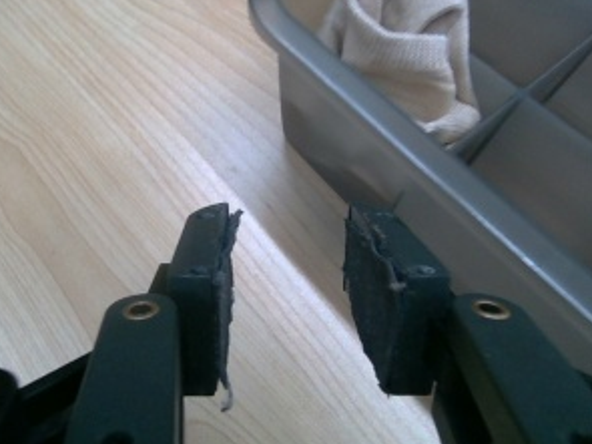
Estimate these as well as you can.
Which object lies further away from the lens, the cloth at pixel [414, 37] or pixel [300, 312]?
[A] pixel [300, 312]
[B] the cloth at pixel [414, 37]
[A]
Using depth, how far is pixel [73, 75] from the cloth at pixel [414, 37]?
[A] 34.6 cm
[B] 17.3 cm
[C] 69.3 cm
[B]
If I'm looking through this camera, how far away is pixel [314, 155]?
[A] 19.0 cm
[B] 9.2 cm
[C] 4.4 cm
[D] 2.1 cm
[A]
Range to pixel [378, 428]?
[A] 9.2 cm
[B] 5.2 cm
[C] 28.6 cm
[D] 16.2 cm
[D]
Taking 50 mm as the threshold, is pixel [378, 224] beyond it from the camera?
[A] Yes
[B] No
[A]
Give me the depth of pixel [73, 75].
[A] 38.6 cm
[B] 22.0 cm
[B]
